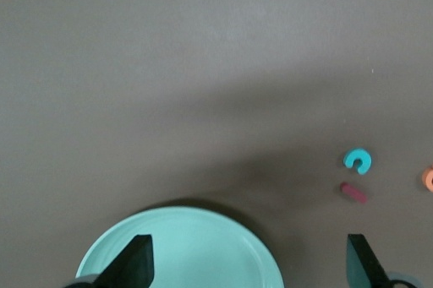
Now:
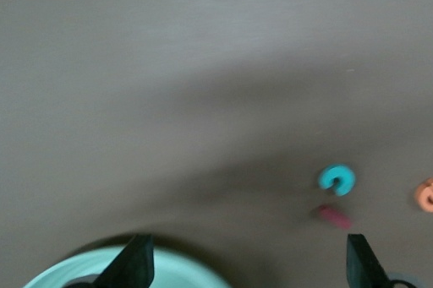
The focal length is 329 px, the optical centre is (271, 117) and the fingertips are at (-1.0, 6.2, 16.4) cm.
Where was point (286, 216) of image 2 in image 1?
[313, 190]
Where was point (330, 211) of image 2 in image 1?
[350, 188]
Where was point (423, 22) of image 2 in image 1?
out of view
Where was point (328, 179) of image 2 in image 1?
[350, 160]
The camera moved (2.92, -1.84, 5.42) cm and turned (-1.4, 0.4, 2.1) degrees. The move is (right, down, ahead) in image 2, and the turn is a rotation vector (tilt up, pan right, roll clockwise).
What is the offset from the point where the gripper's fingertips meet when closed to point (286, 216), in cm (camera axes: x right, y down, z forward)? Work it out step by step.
Match in image 1: (313, 190)
Lens distortion: small
With the camera's turn undone = (313, 190) rotated by (1.4, -0.4, -2.1) degrees = (313, 180)
Disparity in y = 180 - 216 = -36 px
Pixels from centre = 180 - 117 = 63 px
Depth = (focal length * move down - pixels from centre * move ahead) / disparity = (329 * (-1.84) - 63 * 5.42) / (-36) = (-605.36 - 341.46) / (-36) = -946.82 / (-36) = 26.3 cm
Right of the camera = (x - centre x) * depth / focal length = (286 - 271) * 26.3 / 329 = 1.2 cm
Down from the camera = (y - centre y) * depth / focal length = (216 - 117) * 26.3 / 329 = 7.9 cm
From the fingertips = (right, down, depth) - fingertips = (1.2, 7.9, 26.3) - (-1.0, 6.2, 16.4) = (2.2, 1.7, 9.9) cm
Would closing now pinch that exact spot? no
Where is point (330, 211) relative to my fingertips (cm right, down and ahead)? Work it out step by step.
Match in image 1: (350, 188)
Lens distortion: small
With the camera's turn undone = (350, 188) rotated by (1.4, -0.4, -2.1) degrees = (350, 177)
Disparity in y = 177 - 211 = -34 px
Pixels from centre = 177 - 117 = 60 px
Depth = (focal length * move down - pixels from centre * move ahead) / disparity = (329 * (-1.84) - 60 * 5.42) / (-34) = (-605.36 - 325.2) / (-34) = -930.56 / (-34) = 27.4 cm
Right of the camera = (x - centre x) * depth / focal length = (330 - 271) * 27.4 / 329 = 4.9 cm
Down from the camera = (y - centre y) * depth / focal length = (211 - 117) * 27.4 / 329 = 7.8 cm
From the fingertips = (right, down, depth) - fingertips = (4.9, 7.8, 27.4) - (-1.0, 6.2, 16.4) = (5.9, 1.6, 11.0) cm
Would closing now pinch that exact spot? no
